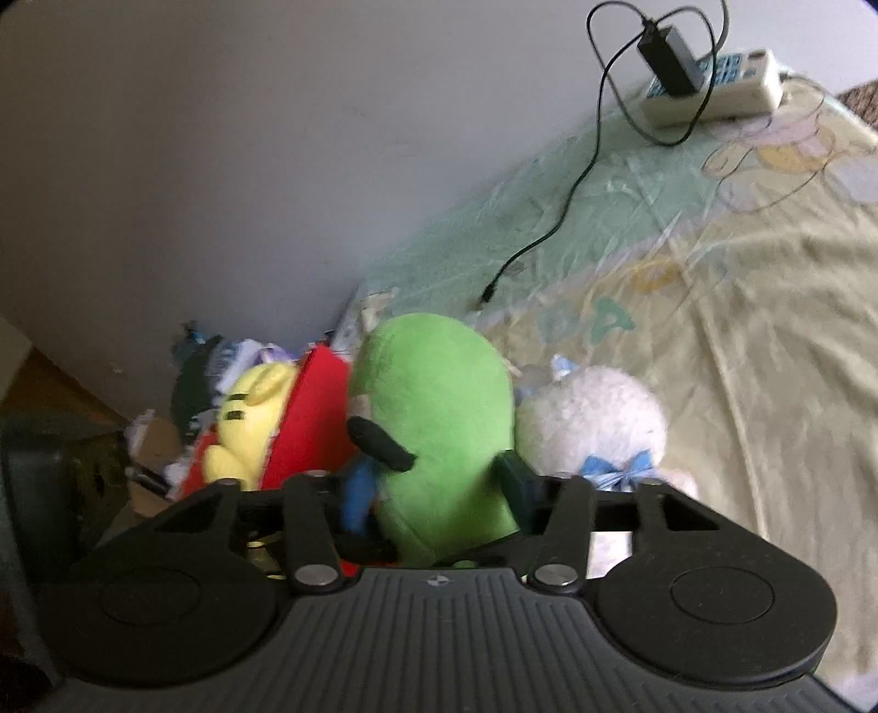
Out of the yellow plush toy at (251,412) and the green plush toy at (431,409), which one is the farther away?

The yellow plush toy, by depth.

How long is the green plush toy at (431,409) please?

Probably 0.087 m.

Distance from the yellow plush toy at (251,412) to the bed sheet at (714,268)?

I get 0.309 m.

